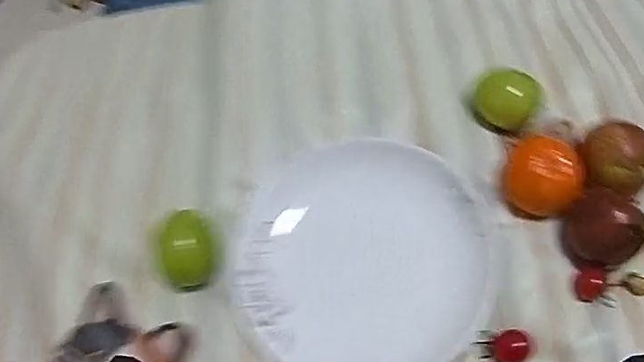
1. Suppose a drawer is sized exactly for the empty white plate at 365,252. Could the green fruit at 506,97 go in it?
yes
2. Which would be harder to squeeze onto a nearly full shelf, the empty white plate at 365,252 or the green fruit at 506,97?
the empty white plate
